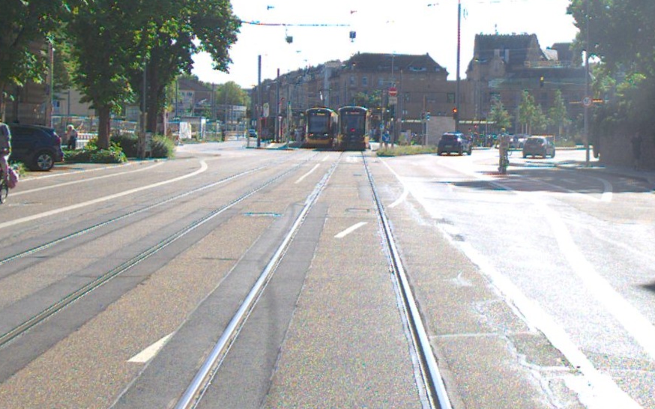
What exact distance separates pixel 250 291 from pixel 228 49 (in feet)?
182

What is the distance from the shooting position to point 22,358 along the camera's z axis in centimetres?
849

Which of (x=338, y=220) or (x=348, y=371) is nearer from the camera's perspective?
(x=348, y=371)

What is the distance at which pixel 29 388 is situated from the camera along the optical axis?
739cm

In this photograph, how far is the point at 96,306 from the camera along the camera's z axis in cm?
1082

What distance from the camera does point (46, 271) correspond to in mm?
13297

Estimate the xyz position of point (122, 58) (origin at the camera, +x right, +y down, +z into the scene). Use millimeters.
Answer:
(-10679, -7260, 64008)

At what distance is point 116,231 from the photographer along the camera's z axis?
18.3 metres

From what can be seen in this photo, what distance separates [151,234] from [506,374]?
10775 millimetres

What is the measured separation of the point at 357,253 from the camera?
15530 mm

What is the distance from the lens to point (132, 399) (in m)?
7.20

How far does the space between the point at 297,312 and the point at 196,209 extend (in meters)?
13.5

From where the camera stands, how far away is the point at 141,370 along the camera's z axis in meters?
7.94

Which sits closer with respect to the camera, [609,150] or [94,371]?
[94,371]

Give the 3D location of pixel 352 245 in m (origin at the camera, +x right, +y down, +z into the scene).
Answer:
(0.34, 0.53, 16.54)

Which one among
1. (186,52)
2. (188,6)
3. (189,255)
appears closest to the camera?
(189,255)

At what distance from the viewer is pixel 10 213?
2285 cm

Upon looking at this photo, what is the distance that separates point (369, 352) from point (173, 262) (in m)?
5.93

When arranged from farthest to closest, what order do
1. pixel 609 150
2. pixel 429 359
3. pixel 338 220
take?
pixel 609 150, pixel 338 220, pixel 429 359

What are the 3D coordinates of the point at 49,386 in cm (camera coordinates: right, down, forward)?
(-165, 103, 747)

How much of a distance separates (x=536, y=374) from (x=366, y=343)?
5.22ft

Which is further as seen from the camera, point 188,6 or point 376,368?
point 188,6

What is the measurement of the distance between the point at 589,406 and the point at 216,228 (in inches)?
492
